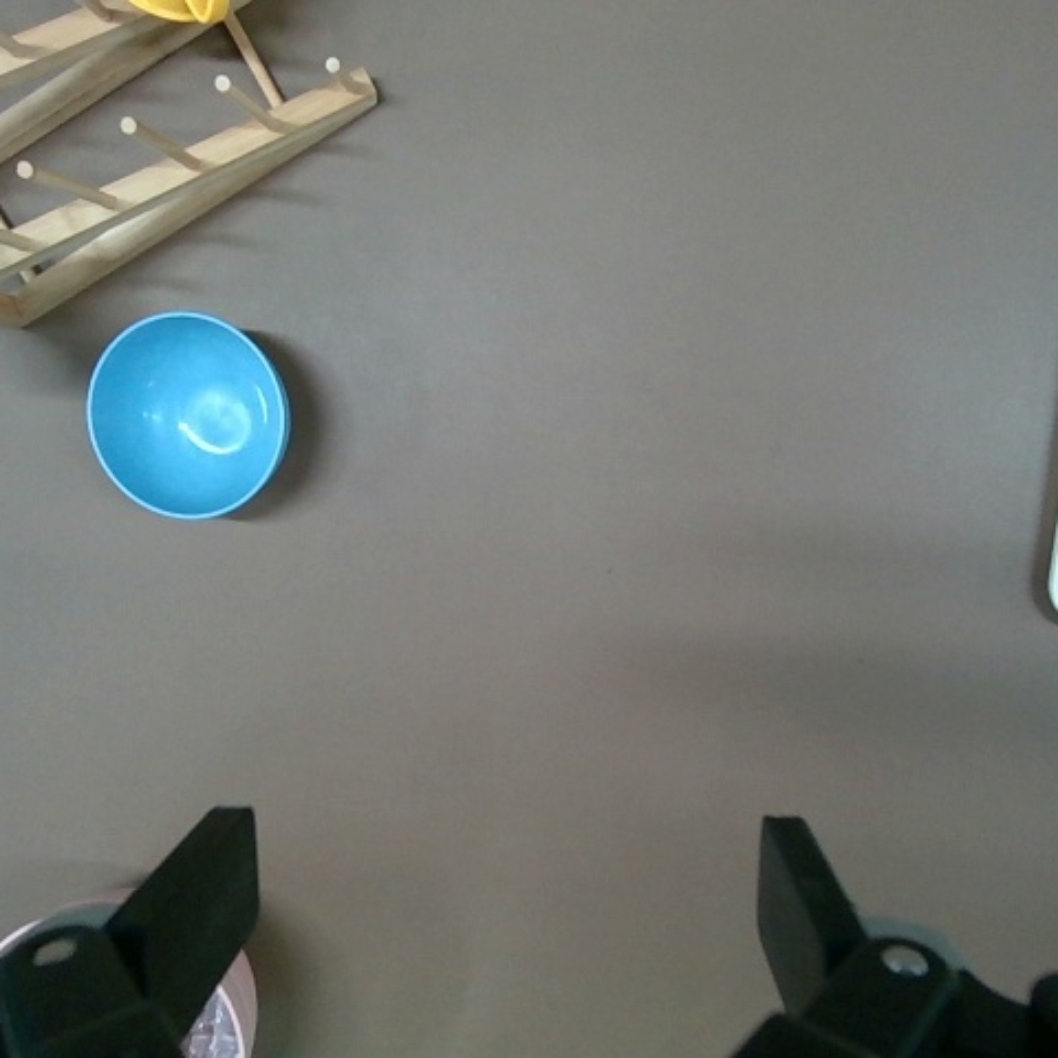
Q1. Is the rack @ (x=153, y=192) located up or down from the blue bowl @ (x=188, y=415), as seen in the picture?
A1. Up

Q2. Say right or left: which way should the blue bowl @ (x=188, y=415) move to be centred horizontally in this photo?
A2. Right

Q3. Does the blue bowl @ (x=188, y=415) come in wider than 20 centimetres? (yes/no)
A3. No

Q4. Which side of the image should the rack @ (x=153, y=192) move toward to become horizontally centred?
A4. Right

